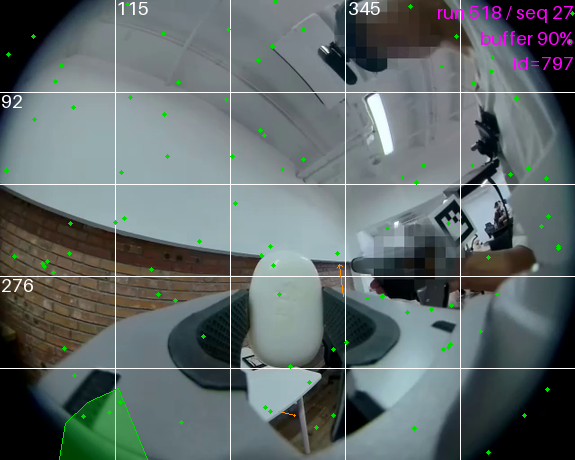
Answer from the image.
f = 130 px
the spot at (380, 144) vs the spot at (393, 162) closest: spot at (380, 144)
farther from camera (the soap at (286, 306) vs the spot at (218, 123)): spot at (218, 123)
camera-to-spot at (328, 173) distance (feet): 8
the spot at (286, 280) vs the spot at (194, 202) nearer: spot at (286, 280)
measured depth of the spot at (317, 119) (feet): 6
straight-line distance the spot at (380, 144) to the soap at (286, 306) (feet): 9
